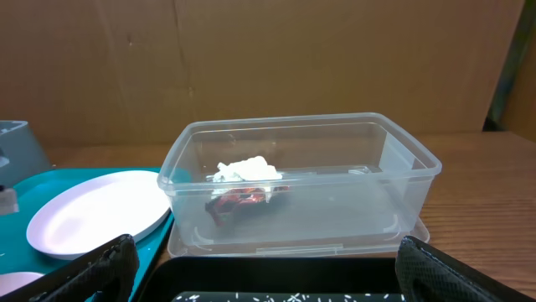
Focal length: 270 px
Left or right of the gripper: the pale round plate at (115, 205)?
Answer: left
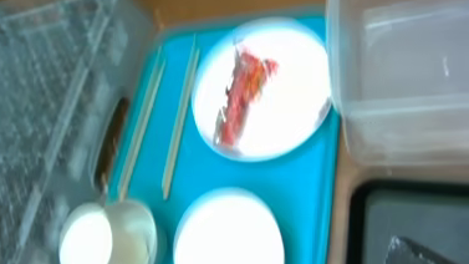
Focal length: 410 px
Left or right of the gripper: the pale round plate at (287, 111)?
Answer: right
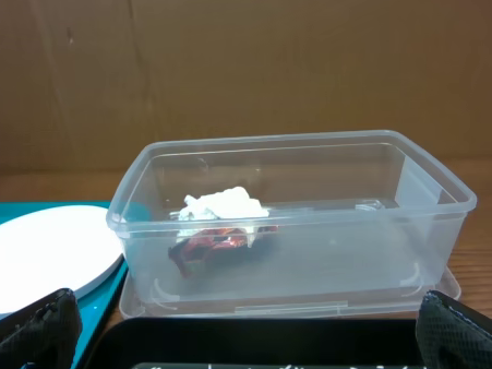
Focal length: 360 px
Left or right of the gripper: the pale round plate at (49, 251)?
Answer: left
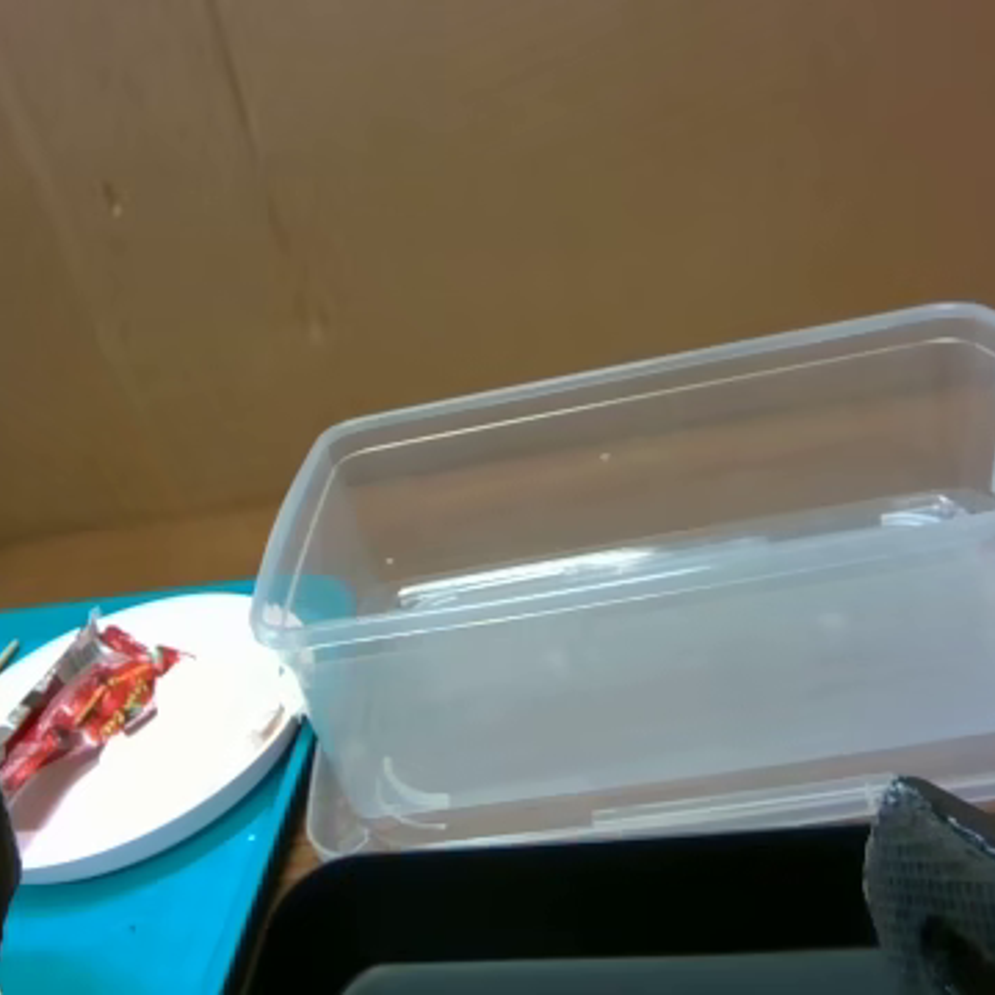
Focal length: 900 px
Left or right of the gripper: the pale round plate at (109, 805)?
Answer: left
